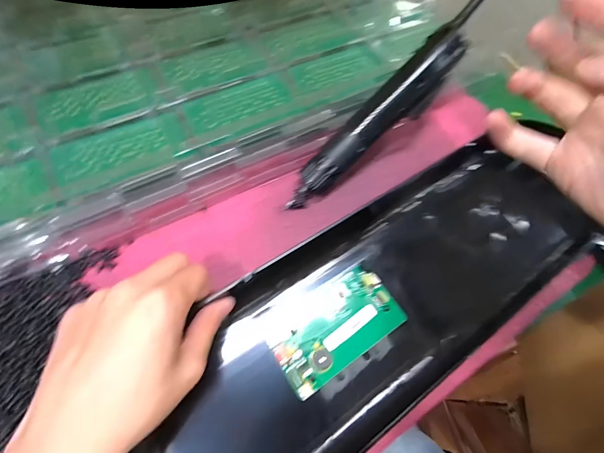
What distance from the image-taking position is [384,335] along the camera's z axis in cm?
26.4

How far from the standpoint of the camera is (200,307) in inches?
8.78

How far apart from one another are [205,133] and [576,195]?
0.279m

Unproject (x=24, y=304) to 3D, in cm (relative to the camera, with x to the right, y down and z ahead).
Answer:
(-21.5, 6.0, 24.9)

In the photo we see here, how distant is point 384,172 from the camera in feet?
1.121

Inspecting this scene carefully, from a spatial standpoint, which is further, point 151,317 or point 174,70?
point 174,70

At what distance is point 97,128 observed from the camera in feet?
0.945

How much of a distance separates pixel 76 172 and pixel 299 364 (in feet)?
0.783

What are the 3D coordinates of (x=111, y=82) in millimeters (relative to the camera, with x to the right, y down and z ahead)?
(-185, -140, 311)

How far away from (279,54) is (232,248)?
219mm

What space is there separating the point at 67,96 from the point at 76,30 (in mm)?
109

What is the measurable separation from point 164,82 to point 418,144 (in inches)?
10.87

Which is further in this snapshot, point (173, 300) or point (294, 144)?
point (294, 144)

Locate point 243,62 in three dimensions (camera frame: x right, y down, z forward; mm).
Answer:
(-63, -175, 342)

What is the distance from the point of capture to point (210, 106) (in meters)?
0.310

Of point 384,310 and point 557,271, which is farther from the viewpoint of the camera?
point 557,271

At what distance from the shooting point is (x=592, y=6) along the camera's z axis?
176 mm

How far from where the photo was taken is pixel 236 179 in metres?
0.310

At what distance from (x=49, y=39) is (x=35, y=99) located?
0.093 meters

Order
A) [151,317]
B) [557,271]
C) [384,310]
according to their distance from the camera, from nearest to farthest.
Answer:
[151,317] → [384,310] → [557,271]

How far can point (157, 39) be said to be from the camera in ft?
1.146

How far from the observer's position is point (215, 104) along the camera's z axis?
0.312 metres

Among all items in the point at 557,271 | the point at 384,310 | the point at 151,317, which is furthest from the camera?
the point at 557,271
